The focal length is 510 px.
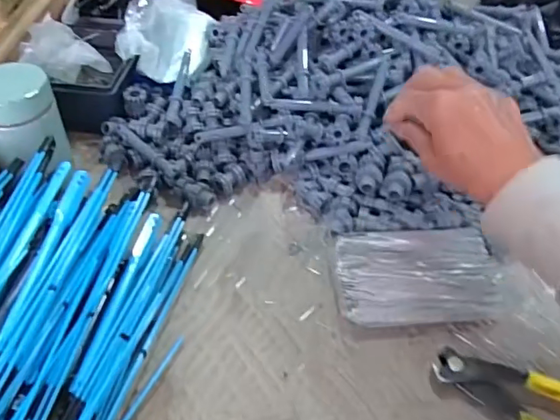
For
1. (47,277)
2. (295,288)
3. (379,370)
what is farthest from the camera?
(295,288)

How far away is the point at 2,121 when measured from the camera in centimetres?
41.7

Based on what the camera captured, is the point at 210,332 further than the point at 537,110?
No

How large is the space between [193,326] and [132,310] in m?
0.05

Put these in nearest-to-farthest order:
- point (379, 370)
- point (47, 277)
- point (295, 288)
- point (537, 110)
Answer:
1. point (47, 277)
2. point (379, 370)
3. point (295, 288)
4. point (537, 110)

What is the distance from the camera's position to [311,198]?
0.47m

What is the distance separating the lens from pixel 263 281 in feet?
1.40

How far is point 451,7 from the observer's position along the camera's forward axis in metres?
0.58

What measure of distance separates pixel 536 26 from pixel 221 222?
1.480ft

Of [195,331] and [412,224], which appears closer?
[195,331]

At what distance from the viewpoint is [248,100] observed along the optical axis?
0.49 meters

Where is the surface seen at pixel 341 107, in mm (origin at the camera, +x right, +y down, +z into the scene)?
(59, -101, 491)

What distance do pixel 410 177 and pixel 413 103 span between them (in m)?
0.11

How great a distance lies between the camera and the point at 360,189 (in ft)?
1.52

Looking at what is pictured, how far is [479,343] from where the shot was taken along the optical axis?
398 mm

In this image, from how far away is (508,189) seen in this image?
0.32 metres

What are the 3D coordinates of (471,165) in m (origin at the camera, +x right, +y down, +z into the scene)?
(0.126, -0.030, 0.338)

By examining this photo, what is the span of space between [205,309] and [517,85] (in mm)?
378

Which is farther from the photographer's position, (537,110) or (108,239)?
(537,110)

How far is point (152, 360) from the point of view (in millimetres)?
373

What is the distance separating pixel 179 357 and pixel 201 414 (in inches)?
1.80

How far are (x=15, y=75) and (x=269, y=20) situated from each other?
10.55 inches

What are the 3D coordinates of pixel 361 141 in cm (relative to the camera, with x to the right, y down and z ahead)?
(7.7, -6.6, 48.3)
